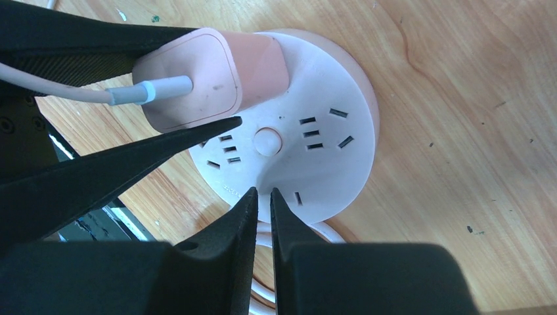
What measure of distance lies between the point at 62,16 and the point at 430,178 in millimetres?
162

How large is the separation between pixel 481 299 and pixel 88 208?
8.12 inches

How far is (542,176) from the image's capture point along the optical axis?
5.04 inches

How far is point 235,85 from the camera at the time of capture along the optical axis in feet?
0.28

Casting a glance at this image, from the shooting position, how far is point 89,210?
3.11 inches

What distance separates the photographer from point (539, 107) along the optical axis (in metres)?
0.12

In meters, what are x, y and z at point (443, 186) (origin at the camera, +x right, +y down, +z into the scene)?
(0.087, 0.016, 0.146)

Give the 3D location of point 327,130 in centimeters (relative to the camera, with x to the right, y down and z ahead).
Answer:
(2.2, -1.1, 12.2)

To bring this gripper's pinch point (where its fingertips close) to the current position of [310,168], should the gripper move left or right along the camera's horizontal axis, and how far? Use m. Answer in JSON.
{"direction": "right", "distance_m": 0.022}

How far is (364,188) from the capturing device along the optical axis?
163mm

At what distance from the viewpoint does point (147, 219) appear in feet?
0.82

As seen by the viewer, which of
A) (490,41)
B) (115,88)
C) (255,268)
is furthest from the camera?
(255,268)

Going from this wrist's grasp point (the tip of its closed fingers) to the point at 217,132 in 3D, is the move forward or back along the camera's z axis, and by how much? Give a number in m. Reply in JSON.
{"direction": "back", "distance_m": 0.045}

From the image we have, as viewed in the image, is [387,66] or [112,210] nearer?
[387,66]

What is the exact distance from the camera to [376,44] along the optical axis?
13.0 cm

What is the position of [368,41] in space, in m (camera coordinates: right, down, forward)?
(0.043, -0.053, 0.131)

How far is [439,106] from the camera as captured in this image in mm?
131

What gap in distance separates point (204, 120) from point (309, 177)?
2.47 inches

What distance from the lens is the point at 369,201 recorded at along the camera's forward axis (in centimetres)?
16.5

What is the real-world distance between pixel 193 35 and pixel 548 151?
0.15m

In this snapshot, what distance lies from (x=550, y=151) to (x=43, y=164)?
21.1cm

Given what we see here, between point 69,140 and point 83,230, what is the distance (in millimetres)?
106

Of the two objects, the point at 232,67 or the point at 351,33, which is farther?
the point at 351,33

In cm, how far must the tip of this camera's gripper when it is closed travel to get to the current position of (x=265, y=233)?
5.8

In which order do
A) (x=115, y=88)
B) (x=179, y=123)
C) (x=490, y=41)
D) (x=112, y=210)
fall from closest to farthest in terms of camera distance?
(x=115, y=88) < (x=179, y=123) < (x=490, y=41) < (x=112, y=210)

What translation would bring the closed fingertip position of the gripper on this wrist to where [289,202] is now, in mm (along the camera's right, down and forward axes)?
(13, 4, -5)
